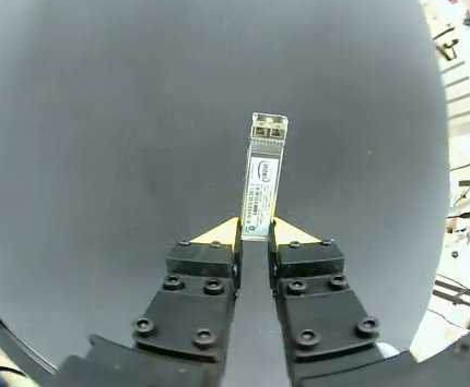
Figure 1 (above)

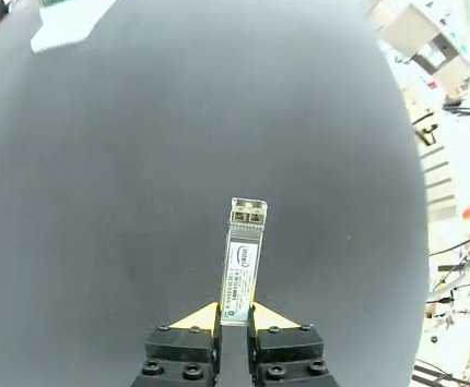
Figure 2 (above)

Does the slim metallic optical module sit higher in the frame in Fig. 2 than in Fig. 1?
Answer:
no
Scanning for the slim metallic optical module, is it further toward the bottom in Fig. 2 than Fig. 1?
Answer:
yes
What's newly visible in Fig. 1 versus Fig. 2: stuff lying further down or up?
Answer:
down
